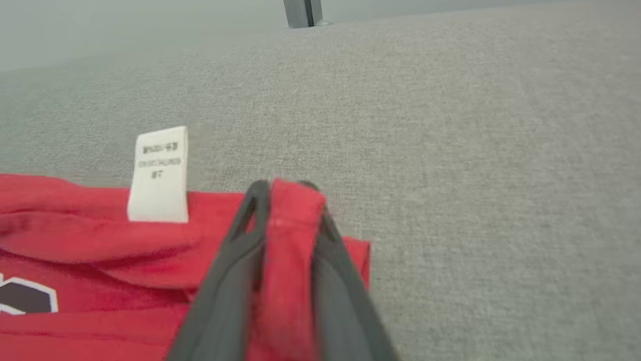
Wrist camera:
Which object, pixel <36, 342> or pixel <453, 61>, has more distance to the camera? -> pixel <453, 61>
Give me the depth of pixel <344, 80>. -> 23.5 cm
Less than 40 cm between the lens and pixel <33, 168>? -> yes
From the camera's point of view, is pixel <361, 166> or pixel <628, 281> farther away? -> pixel <361, 166>
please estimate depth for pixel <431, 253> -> 14.1 cm
